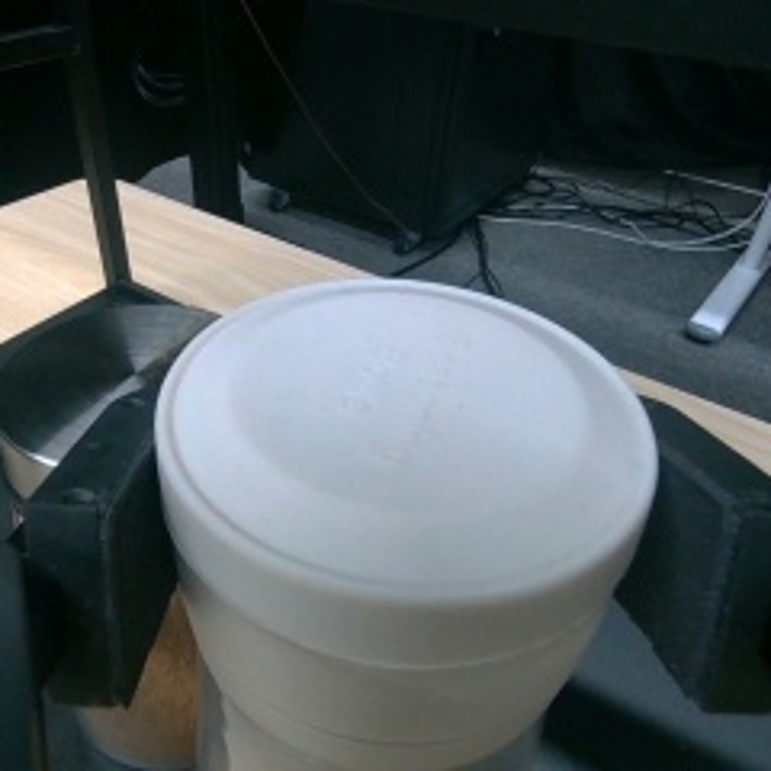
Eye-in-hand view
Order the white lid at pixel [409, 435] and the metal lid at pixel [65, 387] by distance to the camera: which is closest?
the white lid

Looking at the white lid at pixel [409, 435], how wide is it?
about 5.3cm

